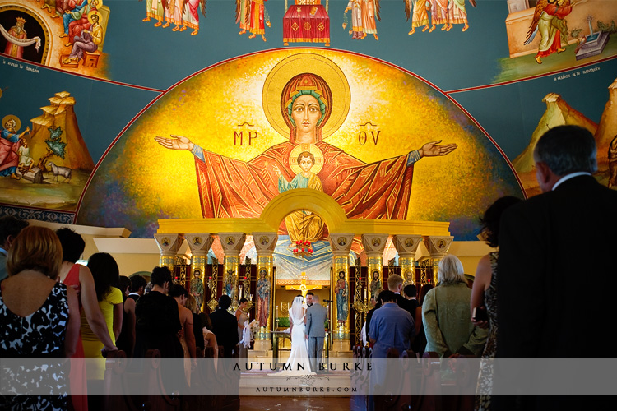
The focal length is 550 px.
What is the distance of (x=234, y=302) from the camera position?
1495cm

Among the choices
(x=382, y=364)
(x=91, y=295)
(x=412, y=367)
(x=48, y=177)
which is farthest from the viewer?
(x=48, y=177)

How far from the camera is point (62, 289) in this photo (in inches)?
120

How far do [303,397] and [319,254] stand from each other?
12583mm

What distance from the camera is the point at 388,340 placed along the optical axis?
6.21m

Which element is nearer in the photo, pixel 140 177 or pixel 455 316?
pixel 455 316

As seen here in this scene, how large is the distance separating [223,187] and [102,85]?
545cm

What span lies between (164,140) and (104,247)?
4575mm

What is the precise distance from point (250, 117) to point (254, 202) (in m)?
3.22

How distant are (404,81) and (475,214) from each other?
17.9ft

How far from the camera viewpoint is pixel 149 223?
64.2 feet

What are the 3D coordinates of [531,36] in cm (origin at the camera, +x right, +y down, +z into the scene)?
(762, -577, 1886)

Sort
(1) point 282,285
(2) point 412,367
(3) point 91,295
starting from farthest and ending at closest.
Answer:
(1) point 282,285
(2) point 412,367
(3) point 91,295

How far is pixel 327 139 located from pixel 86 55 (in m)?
8.87

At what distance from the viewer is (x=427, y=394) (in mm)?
4613

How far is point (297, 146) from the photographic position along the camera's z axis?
68.8 ft

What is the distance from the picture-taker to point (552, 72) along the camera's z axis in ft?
61.0

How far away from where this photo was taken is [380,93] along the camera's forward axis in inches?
807

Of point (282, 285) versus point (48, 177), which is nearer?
point (48, 177)

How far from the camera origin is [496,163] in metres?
19.8

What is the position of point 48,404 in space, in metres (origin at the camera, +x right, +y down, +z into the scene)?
(-1.38, 1.05, 2.92)

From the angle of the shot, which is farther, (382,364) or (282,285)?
(282,285)

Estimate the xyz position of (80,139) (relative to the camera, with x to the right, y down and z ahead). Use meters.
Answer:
(-7.69, -2.23, 18.62)
